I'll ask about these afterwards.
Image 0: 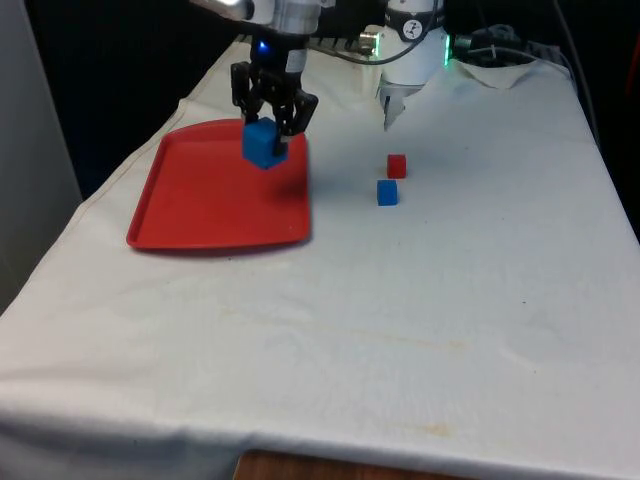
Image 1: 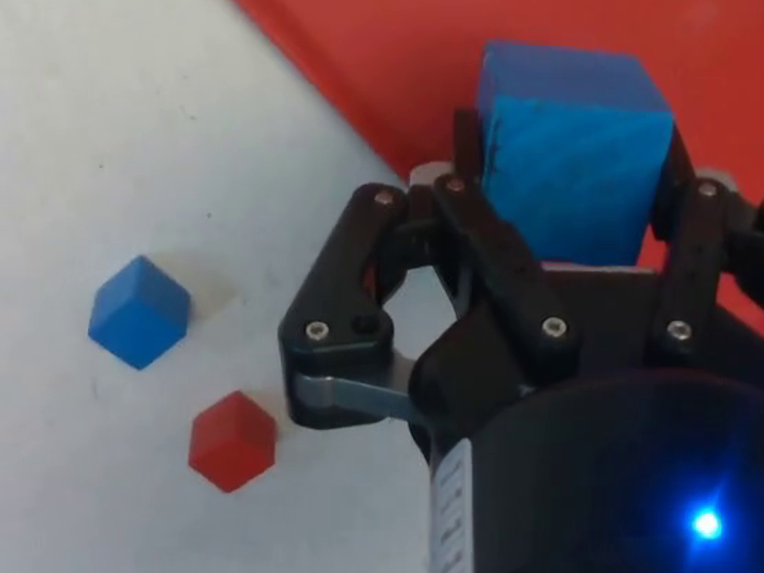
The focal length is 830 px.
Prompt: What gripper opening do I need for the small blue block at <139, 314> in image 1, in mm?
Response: 39 mm.

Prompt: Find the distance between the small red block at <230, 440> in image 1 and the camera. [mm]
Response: 373 mm.

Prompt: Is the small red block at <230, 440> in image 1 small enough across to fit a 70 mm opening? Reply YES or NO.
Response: YES.

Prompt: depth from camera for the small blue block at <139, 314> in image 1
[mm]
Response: 334 mm.

